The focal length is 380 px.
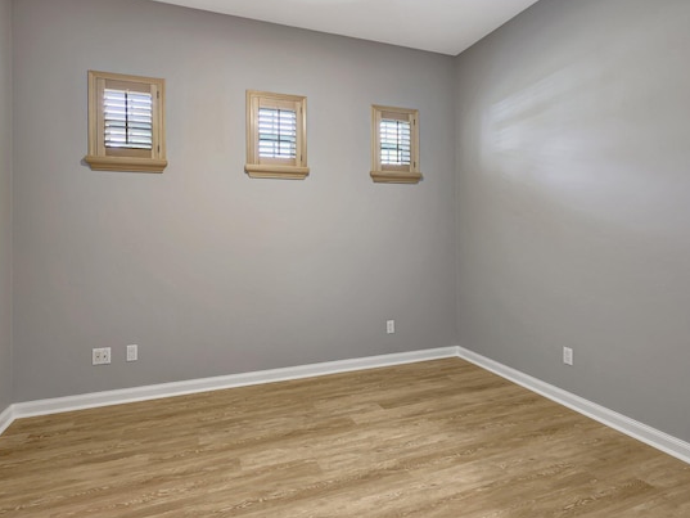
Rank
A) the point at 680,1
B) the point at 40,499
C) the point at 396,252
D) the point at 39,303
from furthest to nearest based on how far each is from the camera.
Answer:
the point at 396,252
the point at 39,303
the point at 680,1
the point at 40,499

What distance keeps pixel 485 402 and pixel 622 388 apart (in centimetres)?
85

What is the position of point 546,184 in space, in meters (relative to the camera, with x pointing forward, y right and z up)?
(2.92, 1.53, 0.56)

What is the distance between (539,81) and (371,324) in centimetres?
241

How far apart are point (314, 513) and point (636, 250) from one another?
2325mm

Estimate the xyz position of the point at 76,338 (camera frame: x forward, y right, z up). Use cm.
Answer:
(271, -194, -58)

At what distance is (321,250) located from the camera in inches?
133

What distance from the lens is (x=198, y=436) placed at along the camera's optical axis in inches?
91.8

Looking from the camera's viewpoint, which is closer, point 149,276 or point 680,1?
point 680,1

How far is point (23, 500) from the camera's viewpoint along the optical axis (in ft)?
5.67

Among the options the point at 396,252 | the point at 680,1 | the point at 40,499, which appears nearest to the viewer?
the point at 40,499

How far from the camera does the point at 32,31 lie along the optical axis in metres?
2.56

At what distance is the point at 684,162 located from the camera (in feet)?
6.89

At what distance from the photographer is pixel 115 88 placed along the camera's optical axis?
2.74 meters

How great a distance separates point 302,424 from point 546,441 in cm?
148

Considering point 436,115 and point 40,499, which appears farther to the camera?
point 436,115

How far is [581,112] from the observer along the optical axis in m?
2.64

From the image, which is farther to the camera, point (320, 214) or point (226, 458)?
point (320, 214)

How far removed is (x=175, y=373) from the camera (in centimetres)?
296

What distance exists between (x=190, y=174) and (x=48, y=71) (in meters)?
1.11

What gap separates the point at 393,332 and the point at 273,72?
2.54 meters

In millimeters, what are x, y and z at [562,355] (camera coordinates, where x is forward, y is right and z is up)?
(2835, 1595, -710)

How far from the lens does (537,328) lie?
3.04 meters
